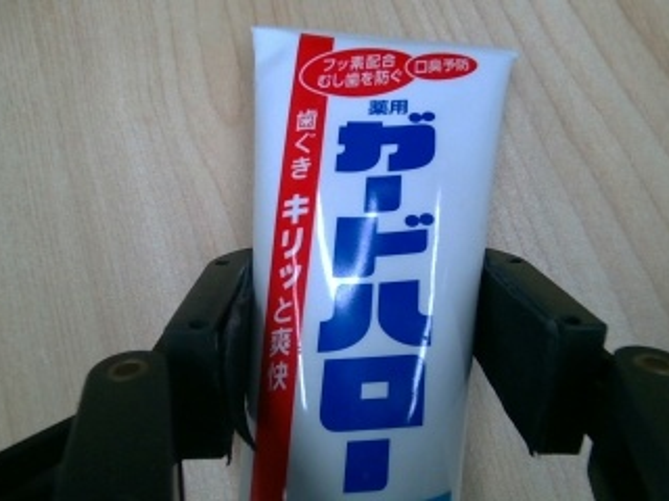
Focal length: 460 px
**Determine whether the toothpaste tube seen at (377, 282) is positioned at a distance of less than 14cm from the camera. Write 1 for yes and 0 for no.**
1

**What's the length of the vector from the point at (348, 249) to the toothpaste tube seen at (377, 282)?**
0.8cm

**Check whether the distance from the camera to the point at (304, 293) exceeds 5cm. Write 1 for yes and 0 for no.**
1

**Depth check: is the point at (504, 178) in front of the point at (118, 385) from the camera's point of view? Write 1 for yes and 0 for no.**
0

**How far is the point at (563, 372) away from the point at (118, 385)?**
6.3cm

